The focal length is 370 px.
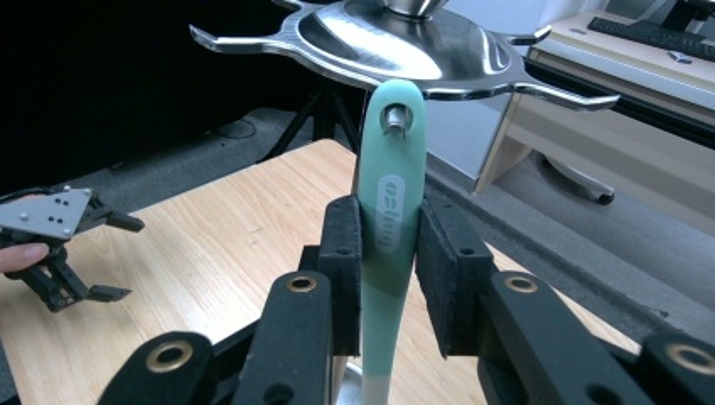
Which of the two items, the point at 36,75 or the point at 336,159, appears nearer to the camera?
the point at 336,159

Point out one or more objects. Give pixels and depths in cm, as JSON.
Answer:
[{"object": "mint-green utensil", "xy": [388, 253], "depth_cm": 10.9}]

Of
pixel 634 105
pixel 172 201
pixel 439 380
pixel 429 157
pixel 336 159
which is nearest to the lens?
pixel 439 380

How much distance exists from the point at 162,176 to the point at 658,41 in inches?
76.11

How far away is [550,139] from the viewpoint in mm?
1412

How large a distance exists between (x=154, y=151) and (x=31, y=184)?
0.430 meters

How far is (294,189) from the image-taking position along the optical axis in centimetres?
66.2

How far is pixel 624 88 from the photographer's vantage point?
3.796ft

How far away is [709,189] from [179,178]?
190.3 cm

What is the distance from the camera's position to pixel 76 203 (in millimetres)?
378

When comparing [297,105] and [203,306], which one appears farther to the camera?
[297,105]

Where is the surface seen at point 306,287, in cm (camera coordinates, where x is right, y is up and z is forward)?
(-0.9, -1.6, 6.8)

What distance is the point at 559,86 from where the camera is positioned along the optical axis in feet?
3.326

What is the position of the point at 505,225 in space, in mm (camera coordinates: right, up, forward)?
(652, -96, 1598)

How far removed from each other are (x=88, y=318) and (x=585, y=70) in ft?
4.781

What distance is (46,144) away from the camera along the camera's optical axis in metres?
1.230

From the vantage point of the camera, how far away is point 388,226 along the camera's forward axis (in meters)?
0.104

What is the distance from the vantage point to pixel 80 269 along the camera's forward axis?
48.8cm
